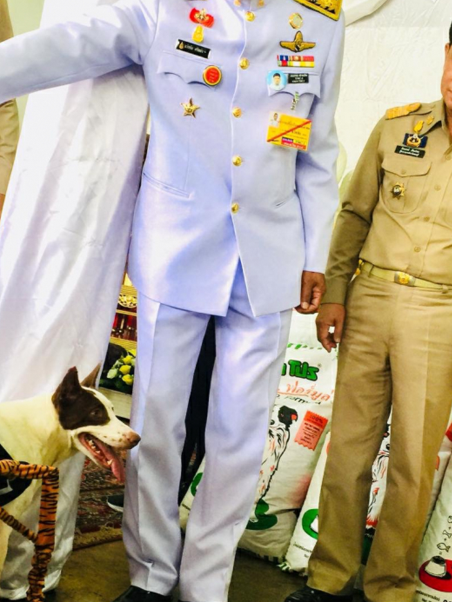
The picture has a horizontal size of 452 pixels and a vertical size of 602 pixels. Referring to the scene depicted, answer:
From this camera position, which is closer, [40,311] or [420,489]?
[40,311]

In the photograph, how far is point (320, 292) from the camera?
101 inches

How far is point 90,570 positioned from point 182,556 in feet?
1.48

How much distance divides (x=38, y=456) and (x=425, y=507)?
1316 millimetres

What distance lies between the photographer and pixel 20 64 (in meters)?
2.15

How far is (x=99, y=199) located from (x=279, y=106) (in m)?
0.50

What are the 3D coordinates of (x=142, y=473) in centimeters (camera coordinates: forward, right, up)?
(242, -21, -44)

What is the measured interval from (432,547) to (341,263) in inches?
38.1

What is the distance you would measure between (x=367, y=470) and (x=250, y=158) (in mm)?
1113

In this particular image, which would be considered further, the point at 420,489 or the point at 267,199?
the point at 420,489

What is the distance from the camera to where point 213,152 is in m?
2.36

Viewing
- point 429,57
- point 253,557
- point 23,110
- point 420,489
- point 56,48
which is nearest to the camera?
point 56,48

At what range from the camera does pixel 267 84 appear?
94.4 inches

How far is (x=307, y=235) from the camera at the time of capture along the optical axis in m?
2.56

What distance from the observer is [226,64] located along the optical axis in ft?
7.78

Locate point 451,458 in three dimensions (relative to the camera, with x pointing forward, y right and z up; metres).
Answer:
(3.20, 0.75, -0.53)

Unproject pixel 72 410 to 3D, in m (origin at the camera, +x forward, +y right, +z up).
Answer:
(2.16, -0.35, -0.25)

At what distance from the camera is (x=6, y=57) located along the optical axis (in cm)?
213

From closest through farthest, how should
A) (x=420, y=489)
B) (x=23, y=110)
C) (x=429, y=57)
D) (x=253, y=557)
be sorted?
(x=420, y=489), (x=253, y=557), (x=429, y=57), (x=23, y=110)

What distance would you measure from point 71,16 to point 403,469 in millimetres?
1595

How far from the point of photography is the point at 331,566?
2940 millimetres

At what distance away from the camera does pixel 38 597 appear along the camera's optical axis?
2.00 m
